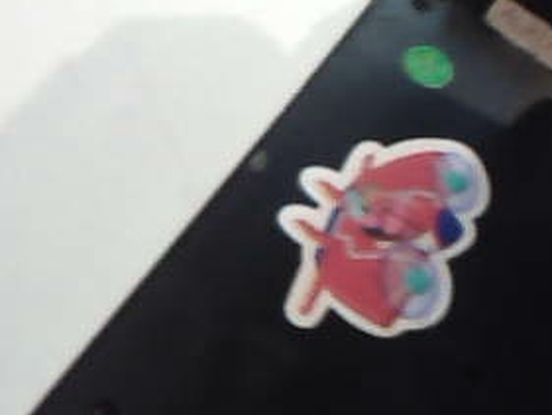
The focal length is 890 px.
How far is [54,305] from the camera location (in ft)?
0.536

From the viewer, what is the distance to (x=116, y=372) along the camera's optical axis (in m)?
0.135

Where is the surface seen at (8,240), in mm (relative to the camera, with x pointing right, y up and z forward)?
(-46, -6, 167)

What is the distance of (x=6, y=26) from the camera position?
18.5 centimetres

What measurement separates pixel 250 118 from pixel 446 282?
5.9cm

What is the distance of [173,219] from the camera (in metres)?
0.176

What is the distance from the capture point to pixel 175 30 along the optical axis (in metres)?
0.195

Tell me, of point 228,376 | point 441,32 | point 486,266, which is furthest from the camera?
point 441,32

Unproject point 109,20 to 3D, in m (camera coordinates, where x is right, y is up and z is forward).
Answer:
(-0.033, 0.037, 0.191)

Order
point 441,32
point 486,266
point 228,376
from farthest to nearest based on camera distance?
point 441,32
point 486,266
point 228,376

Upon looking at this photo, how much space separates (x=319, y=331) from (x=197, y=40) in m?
0.078

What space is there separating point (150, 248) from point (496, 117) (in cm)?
7.2

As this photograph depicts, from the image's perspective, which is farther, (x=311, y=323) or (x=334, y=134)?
(x=334, y=134)

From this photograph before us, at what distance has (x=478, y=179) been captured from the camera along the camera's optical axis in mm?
167

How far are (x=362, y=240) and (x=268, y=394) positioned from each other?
33 millimetres

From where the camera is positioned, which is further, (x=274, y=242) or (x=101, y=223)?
(x=101, y=223)

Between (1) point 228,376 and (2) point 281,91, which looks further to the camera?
(2) point 281,91

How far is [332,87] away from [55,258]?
5.9cm

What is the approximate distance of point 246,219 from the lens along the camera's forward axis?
15.3 centimetres

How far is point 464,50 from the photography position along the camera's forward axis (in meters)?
0.182

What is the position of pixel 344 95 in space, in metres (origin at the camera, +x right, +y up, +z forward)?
(0.013, 0.021, 0.171)

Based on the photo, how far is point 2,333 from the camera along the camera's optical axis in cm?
15.9

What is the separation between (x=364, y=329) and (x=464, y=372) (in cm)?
1.9
